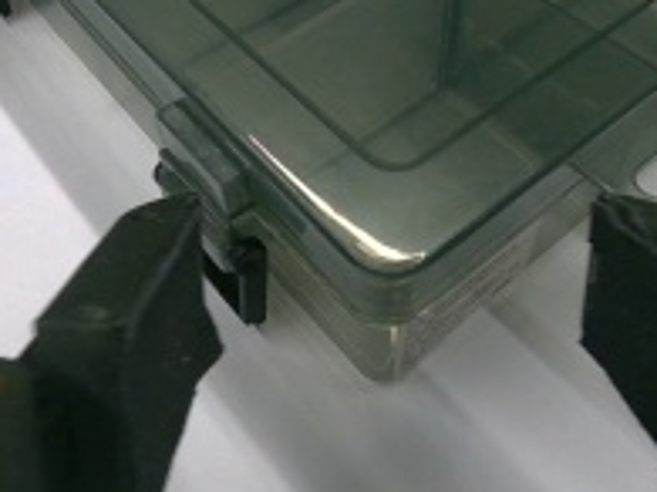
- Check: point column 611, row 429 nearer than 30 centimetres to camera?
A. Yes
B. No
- A. Yes
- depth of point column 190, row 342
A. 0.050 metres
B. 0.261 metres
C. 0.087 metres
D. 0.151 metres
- C. 0.087 metres
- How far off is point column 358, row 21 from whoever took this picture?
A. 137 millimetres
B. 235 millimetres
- A. 137 millimetres
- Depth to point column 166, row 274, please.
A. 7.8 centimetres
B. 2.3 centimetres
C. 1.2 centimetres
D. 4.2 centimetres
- A. 7.8 centimetres
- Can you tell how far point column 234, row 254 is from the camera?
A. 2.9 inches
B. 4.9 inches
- B. 4.9 inches
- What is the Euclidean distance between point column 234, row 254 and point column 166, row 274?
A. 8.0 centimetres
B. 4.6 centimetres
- B. 4.6 centimetres
